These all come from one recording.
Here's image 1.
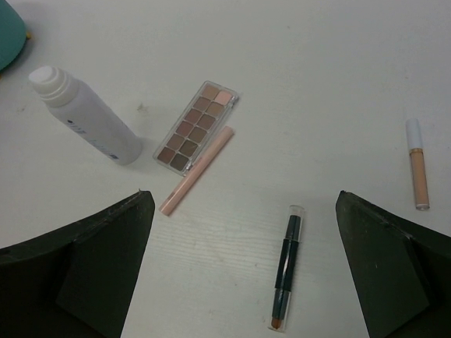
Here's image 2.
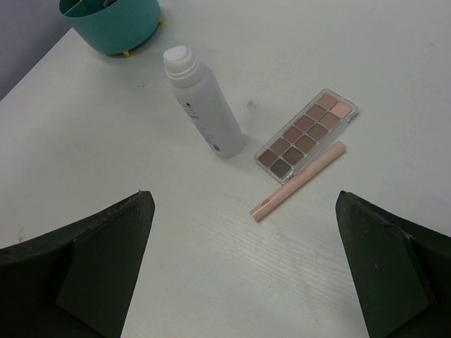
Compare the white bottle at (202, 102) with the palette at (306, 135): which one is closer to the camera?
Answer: the white bottle
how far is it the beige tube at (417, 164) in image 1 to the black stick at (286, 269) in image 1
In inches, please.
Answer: ~7.1 inches
